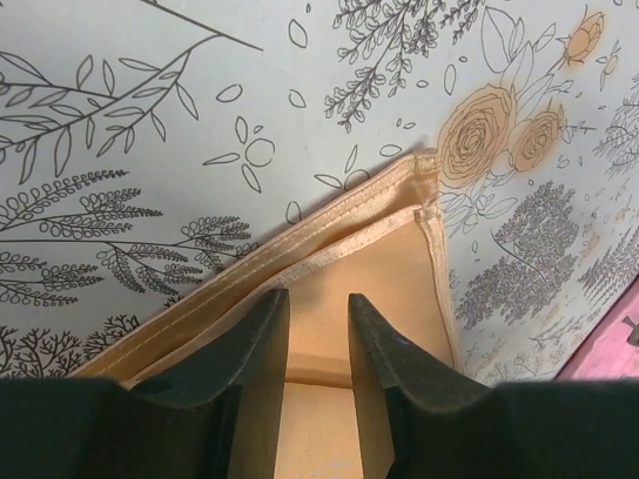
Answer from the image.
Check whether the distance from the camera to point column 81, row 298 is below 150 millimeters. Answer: yes
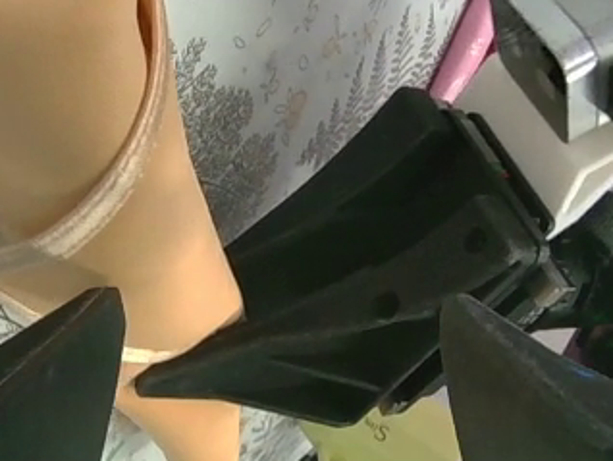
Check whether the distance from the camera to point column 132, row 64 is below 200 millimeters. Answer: yes
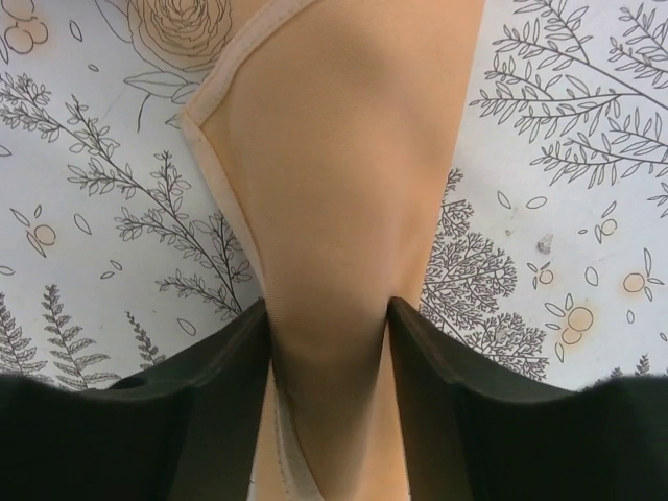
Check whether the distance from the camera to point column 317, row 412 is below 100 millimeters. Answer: no
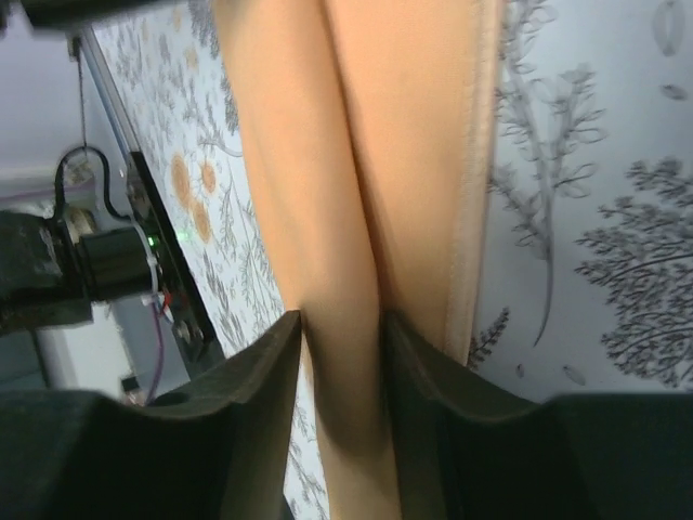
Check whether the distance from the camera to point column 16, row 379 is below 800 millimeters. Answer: no
